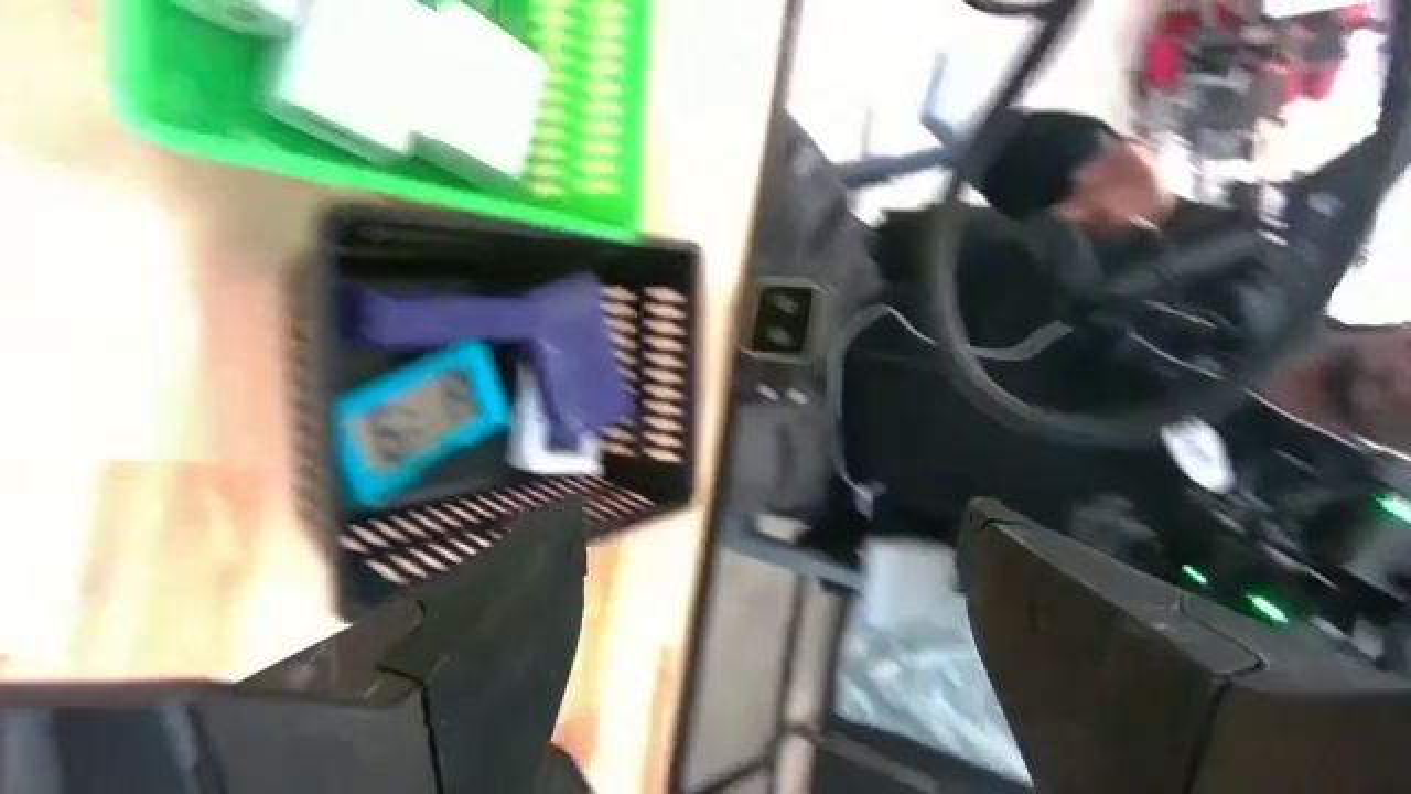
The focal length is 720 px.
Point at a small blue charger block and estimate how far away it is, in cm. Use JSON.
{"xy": [419, 415], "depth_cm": 24.4}
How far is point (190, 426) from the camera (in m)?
0.20
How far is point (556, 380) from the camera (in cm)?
26.9
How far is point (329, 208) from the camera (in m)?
0.17
